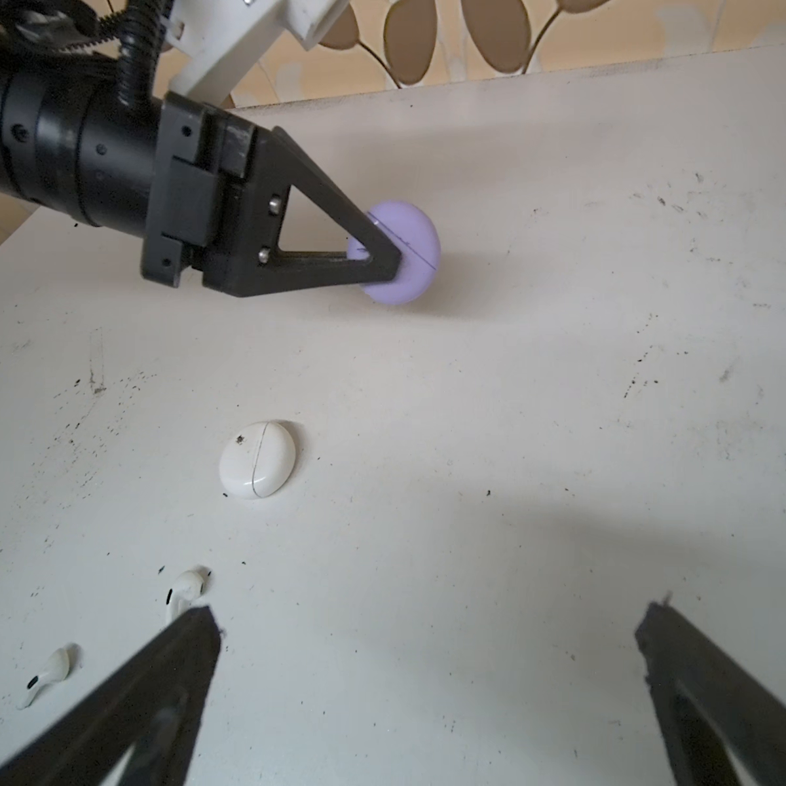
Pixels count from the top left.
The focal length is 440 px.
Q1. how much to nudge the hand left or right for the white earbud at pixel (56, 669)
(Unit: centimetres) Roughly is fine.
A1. 21 cm to the left

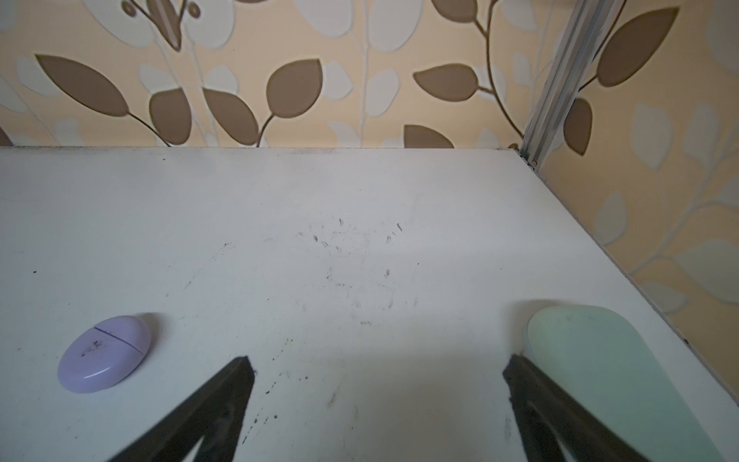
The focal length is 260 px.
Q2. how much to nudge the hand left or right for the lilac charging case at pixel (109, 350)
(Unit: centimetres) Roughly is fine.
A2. 19 cm to the left

